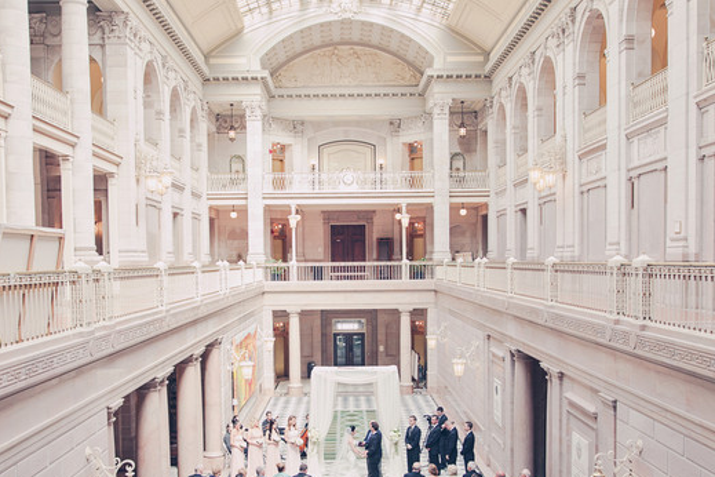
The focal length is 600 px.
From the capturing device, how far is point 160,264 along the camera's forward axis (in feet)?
33.9

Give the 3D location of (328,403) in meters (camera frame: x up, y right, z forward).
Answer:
(-4.36, -0.77, 15.90)

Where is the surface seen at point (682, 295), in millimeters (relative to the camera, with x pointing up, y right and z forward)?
(-607, 3449, 6478)

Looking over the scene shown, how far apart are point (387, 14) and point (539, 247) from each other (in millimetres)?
13230

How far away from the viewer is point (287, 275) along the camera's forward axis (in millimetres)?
28516

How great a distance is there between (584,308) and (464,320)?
1055 centimetres

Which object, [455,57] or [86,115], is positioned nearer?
[86,115]

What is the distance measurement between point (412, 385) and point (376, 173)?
399 inches

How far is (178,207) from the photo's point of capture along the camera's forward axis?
2269cm

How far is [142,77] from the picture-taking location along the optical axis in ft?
58.8

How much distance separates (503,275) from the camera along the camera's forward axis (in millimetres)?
13839

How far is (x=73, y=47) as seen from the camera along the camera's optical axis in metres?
13.9

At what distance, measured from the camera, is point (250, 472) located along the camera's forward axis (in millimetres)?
14188

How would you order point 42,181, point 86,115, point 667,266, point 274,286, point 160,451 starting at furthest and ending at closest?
point 274,286
point 42,181
point 86,115
point 160,451
point 667,266

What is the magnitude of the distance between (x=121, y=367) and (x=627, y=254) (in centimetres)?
1129

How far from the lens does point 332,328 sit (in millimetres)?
31581

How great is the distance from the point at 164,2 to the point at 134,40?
2.79m

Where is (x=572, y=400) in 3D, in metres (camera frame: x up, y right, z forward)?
(-2.69, 3.57, 10.10)

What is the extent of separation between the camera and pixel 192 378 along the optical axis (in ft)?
43.3

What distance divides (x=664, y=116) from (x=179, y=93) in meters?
17.0

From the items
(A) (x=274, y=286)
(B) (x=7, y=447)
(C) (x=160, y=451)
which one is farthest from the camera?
(A) (x=274, y=286)

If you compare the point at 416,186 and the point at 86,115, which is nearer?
the point at 86,115

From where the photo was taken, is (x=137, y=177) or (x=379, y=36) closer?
(x=137, y=177)
